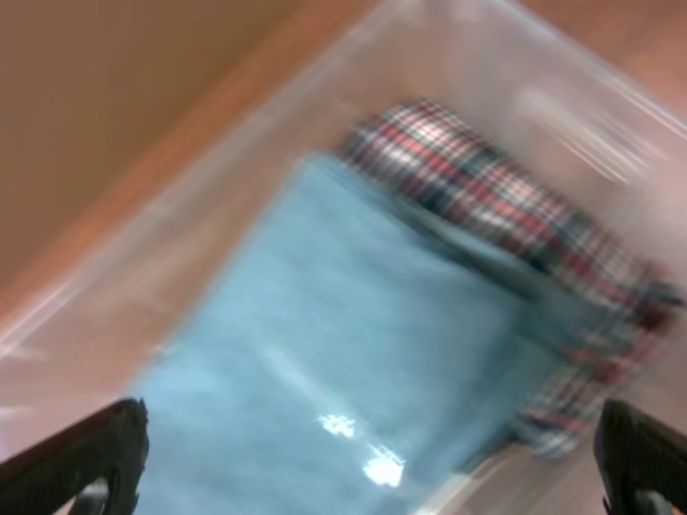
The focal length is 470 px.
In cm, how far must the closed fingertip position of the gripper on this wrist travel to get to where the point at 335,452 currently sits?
15.2

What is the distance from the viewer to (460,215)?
25.9 centimetres

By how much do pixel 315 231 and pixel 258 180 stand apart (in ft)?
0.234

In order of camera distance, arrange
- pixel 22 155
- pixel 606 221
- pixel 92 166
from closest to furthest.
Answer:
pixel 606 221, pixel 22 155, pixel 92 166

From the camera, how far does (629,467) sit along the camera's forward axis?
79mm

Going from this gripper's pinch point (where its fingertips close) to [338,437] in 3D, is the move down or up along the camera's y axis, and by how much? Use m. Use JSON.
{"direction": "down", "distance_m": 0.057}

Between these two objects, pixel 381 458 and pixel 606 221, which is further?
pixel 606 221

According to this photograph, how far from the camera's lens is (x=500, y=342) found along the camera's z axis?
22.0 centimetres

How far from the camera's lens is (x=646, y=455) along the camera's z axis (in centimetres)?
7.4

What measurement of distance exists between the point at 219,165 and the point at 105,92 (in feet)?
0.606

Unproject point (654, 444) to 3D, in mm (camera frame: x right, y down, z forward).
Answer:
(51, 31, 72)

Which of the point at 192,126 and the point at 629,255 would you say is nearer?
the point at 629,255

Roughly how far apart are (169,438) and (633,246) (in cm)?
33.7

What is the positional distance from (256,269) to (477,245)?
0.125 m

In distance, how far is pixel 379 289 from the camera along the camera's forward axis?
24.2 cm

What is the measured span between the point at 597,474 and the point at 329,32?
0.440 meters

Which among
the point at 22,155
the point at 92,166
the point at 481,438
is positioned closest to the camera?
the point at 481,438

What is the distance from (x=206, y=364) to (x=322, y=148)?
0.521ft

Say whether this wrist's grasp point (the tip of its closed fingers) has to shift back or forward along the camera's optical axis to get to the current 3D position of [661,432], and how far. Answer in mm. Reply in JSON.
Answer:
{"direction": "back", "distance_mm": 23}

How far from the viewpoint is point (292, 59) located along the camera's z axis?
459 millimetres

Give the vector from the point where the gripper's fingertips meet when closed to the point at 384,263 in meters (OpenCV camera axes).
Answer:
(0.016, -0.031, 0.149)

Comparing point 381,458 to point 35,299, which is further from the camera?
point 35,299

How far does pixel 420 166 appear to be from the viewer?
282 millimetres

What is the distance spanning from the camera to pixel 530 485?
0.985 feet

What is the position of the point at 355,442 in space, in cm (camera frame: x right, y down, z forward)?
(0.6, 9.2, 23.1)

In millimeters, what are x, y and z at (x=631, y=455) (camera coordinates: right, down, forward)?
(51, 35, 78)

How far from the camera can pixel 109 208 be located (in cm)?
46.1
